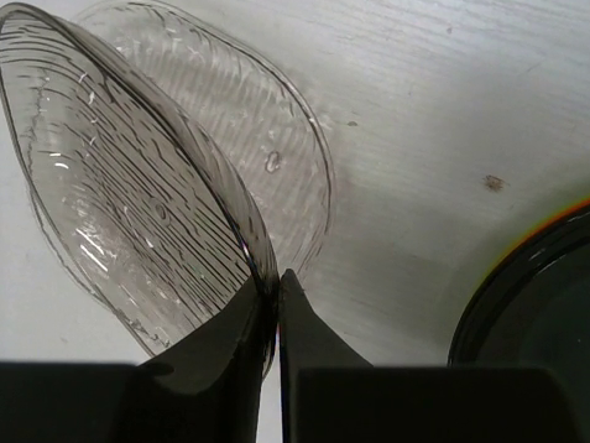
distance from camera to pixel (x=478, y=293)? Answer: 6.2 inches
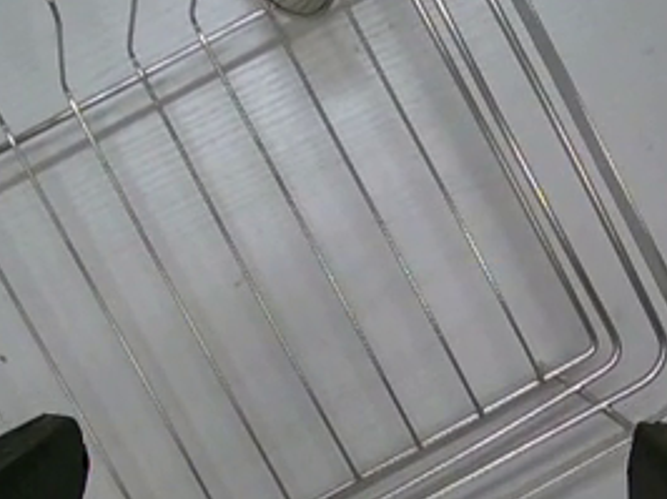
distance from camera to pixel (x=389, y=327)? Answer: 17.3 inches
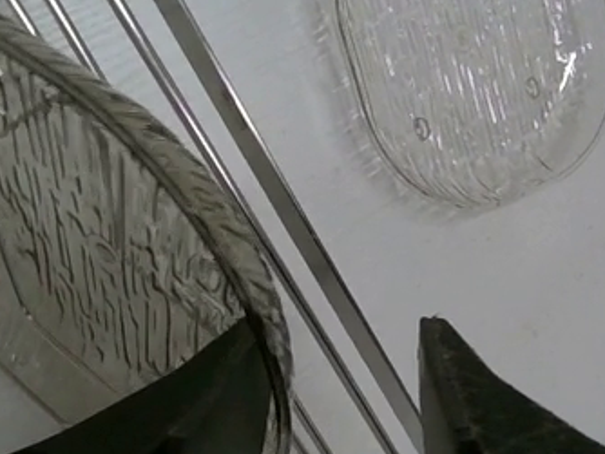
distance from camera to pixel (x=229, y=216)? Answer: 4.8 inches
